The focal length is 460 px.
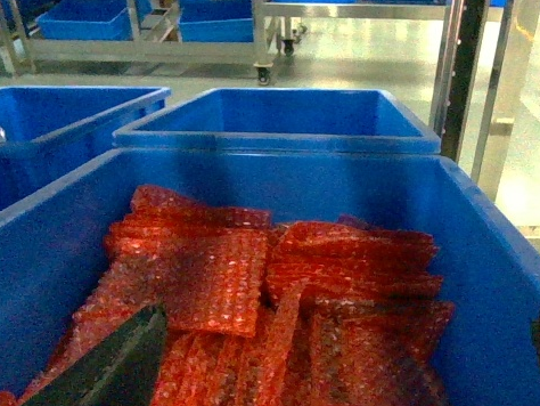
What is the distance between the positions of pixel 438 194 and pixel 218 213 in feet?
0.687

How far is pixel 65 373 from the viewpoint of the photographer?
7.7 cm

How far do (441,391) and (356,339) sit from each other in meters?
0.072

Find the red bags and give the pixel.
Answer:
(297, 330)

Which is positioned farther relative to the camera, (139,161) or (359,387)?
(139,161)

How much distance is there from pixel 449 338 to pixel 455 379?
0.109 ft

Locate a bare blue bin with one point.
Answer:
(276, 119)

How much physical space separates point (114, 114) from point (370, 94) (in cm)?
46.0

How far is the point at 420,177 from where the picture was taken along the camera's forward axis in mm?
458

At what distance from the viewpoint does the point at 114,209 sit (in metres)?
0.446

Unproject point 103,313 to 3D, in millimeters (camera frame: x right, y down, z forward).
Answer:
(-121, 81, 343)

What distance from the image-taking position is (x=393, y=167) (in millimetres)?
459

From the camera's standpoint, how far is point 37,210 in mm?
339

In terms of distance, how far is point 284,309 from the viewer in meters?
0.332

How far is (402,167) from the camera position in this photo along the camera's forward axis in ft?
1.500

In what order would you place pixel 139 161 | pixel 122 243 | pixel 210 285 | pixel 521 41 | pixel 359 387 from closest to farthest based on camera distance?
pixel 359 387 → pixel 210 285 → pixel 122 243 → pixel 139 161 → pixel 521 41

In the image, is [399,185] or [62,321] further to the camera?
[399,185]

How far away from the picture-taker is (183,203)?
45.0cm

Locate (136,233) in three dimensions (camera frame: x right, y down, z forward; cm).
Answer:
(-12.2, 2.8, 42.8)
